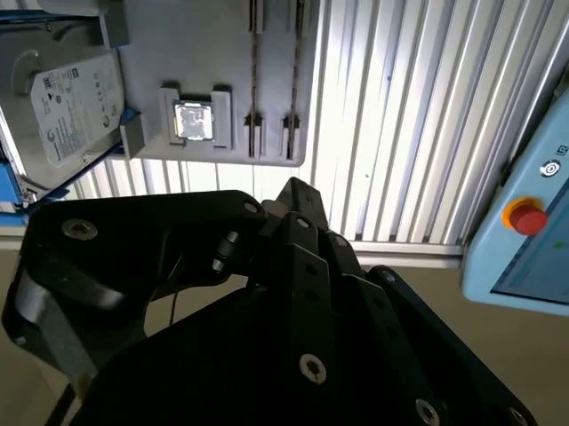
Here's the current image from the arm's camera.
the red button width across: 3 centimeters
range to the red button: 33 centimeters
